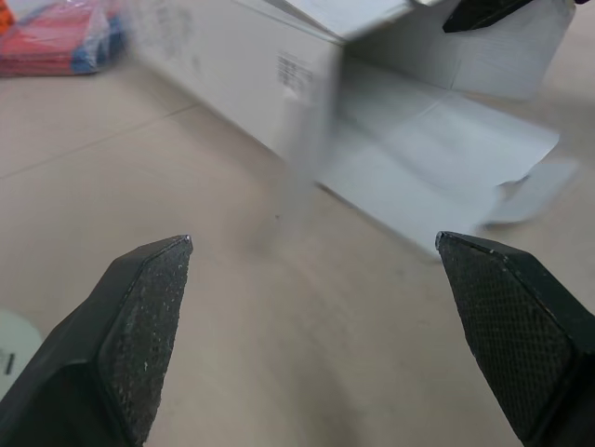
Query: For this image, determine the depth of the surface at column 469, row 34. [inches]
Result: 10.0 inches.
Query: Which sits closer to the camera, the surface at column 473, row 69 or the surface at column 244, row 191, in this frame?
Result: The surface at column 244, row 191.
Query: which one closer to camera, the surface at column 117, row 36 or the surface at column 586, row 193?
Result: The surface at column 586, row 193.
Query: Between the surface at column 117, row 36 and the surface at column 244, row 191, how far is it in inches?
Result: 10.2 inches.
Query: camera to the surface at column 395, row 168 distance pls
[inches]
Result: 9.4 inches.
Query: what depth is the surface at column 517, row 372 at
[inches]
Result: 2.7 inches.
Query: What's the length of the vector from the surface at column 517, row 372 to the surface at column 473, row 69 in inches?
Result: 10.5 inches.
